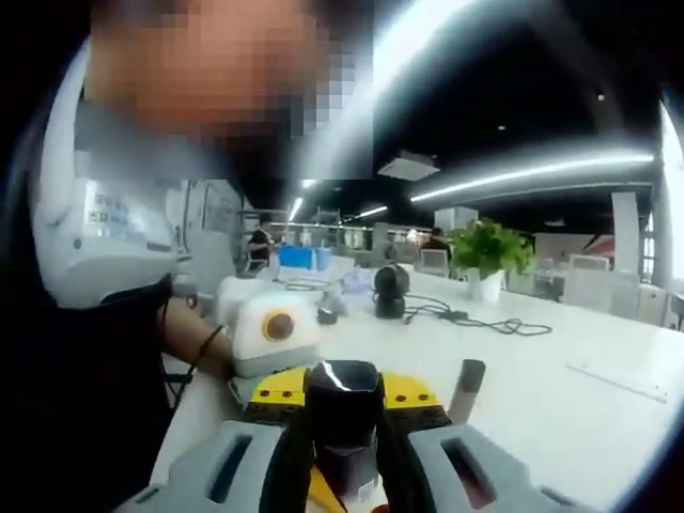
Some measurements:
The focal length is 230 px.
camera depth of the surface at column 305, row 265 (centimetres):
149
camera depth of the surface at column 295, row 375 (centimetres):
9
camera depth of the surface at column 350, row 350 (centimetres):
39
